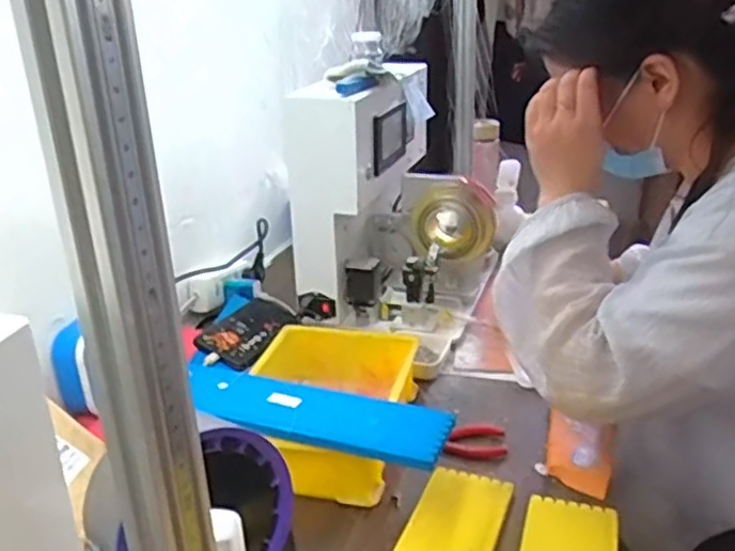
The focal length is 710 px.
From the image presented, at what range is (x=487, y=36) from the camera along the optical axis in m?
2.375

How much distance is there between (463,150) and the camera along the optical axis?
1211mm

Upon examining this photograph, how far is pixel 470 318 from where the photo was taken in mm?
1018

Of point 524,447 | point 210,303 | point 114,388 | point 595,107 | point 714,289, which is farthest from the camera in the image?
point 210,303

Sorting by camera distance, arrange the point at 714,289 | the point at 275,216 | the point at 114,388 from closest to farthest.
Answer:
1. the point at 114,388
2. the point at 714,289
3. the point at 275,216

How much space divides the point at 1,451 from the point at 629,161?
687mm

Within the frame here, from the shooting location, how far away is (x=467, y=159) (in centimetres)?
121.1

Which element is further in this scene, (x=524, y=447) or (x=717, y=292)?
(x=524, y=447)

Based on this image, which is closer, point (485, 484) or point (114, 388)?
point (114, 388)

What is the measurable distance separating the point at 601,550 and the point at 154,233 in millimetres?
531

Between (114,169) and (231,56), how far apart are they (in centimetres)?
99.8

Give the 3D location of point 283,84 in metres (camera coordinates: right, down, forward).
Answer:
(-0.142, -0.324, 1.207)

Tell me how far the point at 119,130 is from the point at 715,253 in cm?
54.9

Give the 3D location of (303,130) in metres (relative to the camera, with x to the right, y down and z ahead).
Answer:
(-0.082, -0.187, 0.918)

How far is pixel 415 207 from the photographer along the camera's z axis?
3.454 feet

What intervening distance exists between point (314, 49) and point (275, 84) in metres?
0.094

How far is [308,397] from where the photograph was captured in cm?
74.0

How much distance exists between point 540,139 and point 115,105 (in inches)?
22.40

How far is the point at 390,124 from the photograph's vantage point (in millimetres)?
1031

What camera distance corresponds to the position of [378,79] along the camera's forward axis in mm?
947

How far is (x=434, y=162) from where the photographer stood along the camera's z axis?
4.248 ft

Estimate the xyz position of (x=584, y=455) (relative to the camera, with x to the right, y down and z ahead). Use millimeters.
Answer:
(230, 190, 752)

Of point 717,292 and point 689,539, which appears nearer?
point 717,292
